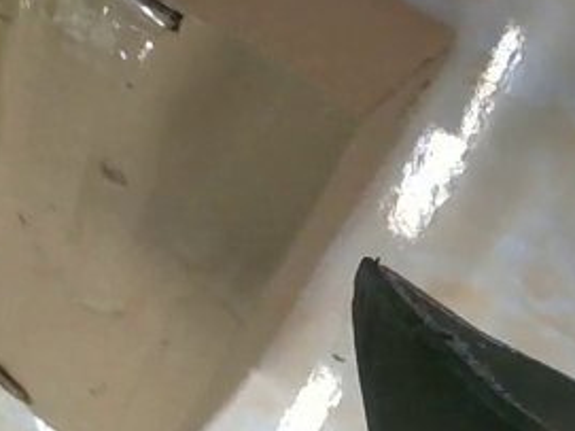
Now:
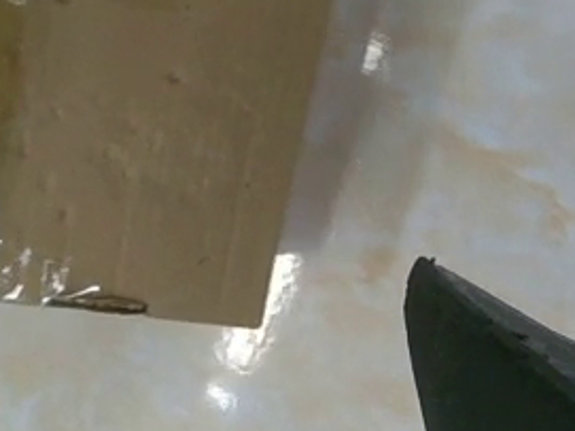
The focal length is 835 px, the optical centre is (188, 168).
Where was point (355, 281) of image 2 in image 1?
hidden
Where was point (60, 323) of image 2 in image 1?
hidden
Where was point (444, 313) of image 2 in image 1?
on the gripper
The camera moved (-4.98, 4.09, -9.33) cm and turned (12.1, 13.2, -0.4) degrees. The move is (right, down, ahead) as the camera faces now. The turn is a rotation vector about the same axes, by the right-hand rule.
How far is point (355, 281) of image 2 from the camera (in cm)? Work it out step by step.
Match in image 1: hidden, so can't triangulate
Depth: about 29.5 cm
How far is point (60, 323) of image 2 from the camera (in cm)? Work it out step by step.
Match in image 1: hidden, so can't triangulate
Depth: about 33.4 cm
